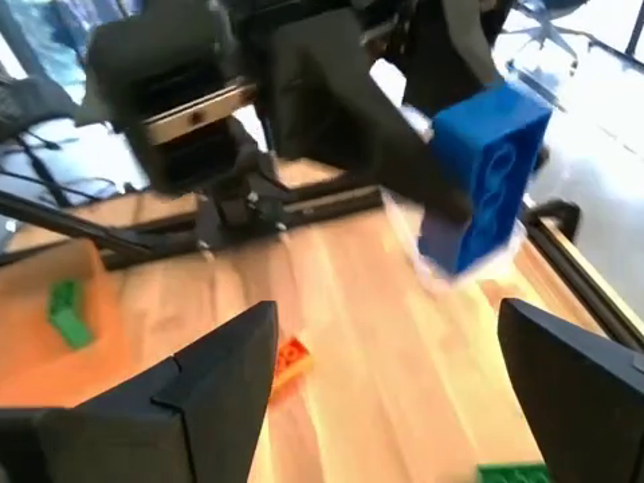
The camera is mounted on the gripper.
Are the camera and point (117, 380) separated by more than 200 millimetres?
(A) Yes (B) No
(A) Yes
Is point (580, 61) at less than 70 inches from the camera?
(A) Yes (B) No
(B) No
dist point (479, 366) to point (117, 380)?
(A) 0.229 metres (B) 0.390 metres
(B) 0.390 metres
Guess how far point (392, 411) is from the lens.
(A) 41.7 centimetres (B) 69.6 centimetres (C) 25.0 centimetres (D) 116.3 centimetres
(A) 41.7 centimetres
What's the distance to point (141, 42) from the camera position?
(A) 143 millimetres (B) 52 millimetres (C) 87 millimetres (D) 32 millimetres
(A) 143 millimetres
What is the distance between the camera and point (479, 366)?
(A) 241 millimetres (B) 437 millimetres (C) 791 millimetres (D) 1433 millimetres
(B) 437 millimetres
